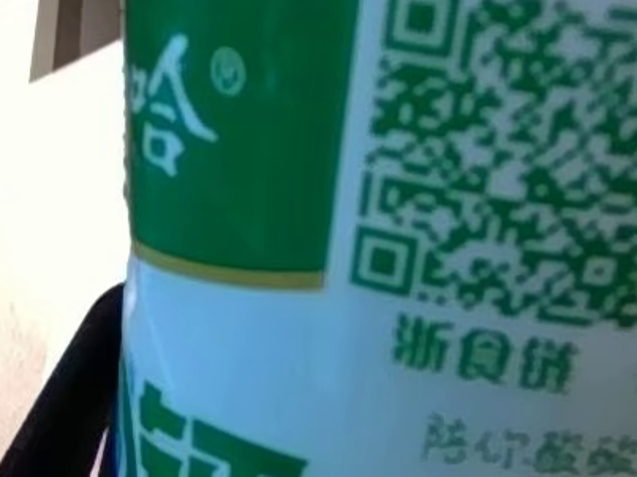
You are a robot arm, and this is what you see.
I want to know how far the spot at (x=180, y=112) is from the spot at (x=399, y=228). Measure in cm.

1.4cm

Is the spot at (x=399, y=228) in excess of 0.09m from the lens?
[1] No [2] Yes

1

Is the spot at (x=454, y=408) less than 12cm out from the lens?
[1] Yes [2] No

1

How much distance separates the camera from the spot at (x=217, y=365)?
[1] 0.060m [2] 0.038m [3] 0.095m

1

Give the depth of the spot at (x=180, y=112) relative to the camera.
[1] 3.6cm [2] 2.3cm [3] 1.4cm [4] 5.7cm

4

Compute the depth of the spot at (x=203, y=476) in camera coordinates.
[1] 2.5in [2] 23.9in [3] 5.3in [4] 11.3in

1

